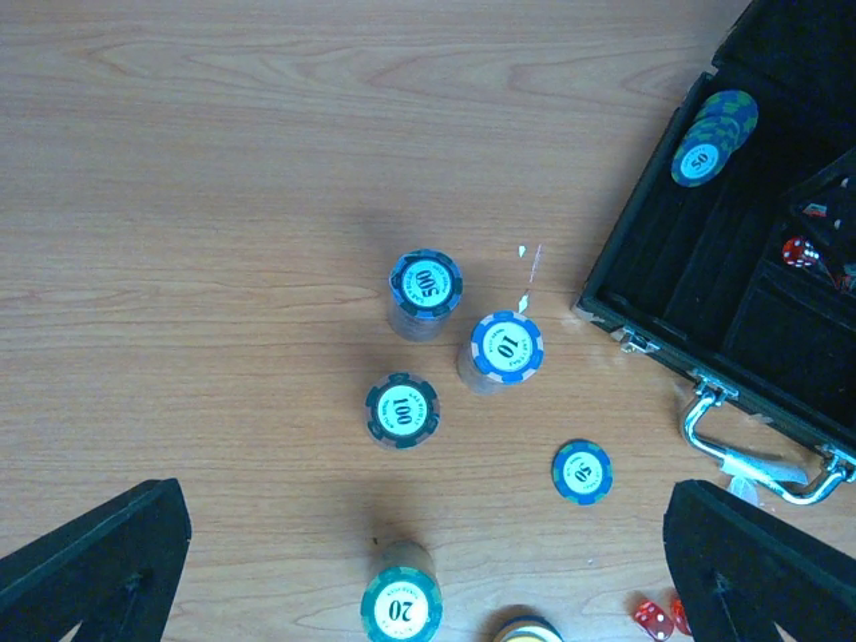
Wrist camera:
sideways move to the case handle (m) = right by 0.253
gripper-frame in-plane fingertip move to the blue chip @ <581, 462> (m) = right by 0.101 / down by 0.153
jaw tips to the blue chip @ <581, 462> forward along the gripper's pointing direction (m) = 0.199
